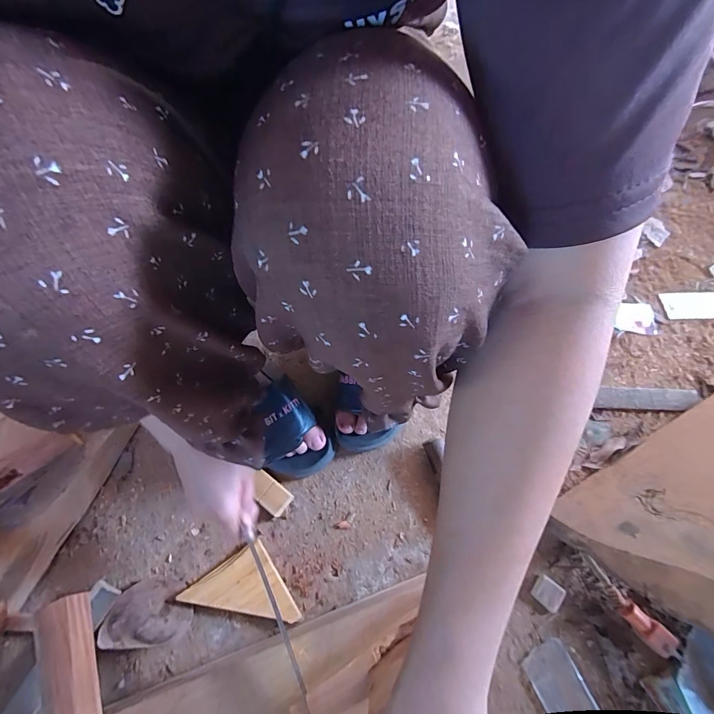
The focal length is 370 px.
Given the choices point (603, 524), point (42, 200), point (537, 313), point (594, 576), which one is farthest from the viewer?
point (594, 576)

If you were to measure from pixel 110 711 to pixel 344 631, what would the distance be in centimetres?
24.7

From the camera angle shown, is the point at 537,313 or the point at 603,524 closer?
the point at 537,313

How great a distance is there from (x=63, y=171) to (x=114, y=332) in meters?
0.049

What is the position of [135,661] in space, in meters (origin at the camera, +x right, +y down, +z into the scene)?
(-0.269, 0.368, 0.445)

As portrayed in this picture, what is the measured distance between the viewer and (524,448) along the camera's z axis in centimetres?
17.4

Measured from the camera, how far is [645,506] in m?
0.413

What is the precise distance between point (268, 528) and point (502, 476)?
0.414 meters

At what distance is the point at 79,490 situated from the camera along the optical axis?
0.508m

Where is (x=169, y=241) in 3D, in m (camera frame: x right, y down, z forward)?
(-0.069, -0.043, 0.135)

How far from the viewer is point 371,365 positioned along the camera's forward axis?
144 mm

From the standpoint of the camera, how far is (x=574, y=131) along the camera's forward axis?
132 mm

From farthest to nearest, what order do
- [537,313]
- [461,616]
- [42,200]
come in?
[461,616], [537,313], [42,200]

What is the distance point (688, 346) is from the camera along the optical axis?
1.978 ft

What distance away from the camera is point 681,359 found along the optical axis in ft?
1.945

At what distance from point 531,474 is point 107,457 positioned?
1.880 feet

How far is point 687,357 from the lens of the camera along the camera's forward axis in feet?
1.951

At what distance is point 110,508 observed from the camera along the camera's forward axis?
0.512 meters

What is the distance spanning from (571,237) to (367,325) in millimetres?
96

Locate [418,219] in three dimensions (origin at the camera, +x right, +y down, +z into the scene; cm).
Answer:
(1.9, -4.1, 11.1)

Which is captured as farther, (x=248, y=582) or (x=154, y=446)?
(x=154, y=446)

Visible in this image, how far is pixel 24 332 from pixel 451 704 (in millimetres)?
248
